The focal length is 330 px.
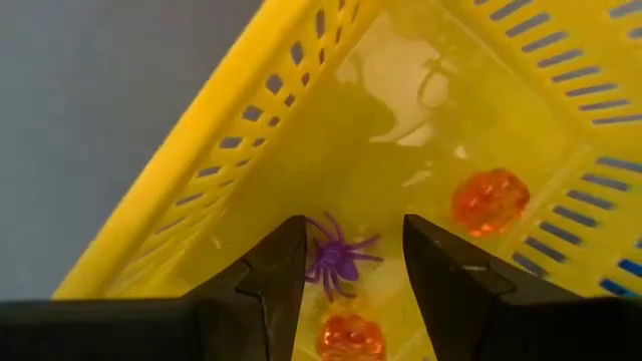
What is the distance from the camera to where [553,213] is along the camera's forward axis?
0.354 feet

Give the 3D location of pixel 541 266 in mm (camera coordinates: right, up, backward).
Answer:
(71, -27, -102)

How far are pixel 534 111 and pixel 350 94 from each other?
0.200ft

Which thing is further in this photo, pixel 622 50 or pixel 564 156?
pixel 564 156

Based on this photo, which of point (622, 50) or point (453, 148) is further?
point (453, 148)

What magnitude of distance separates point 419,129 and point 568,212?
0.056 m

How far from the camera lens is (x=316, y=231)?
10.8cm

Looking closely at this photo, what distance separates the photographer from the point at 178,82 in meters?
0.095

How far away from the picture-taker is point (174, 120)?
0.318 ft

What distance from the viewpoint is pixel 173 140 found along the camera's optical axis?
0.046 meters

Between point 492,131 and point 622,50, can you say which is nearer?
point 622,50

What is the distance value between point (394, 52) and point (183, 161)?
0.248 feet

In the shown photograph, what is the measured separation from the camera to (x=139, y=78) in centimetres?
9.4

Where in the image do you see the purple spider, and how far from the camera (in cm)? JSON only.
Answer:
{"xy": [336, 255], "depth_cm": 11.0}

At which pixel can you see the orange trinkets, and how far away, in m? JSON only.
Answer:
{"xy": [489, 202], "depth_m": 0.106}

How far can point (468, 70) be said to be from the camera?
0.101 meters

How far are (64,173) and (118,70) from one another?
3.5 centimetres

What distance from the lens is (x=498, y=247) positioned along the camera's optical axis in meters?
0.113

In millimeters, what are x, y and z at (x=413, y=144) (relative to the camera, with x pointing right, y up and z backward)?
(31, 12, -104)
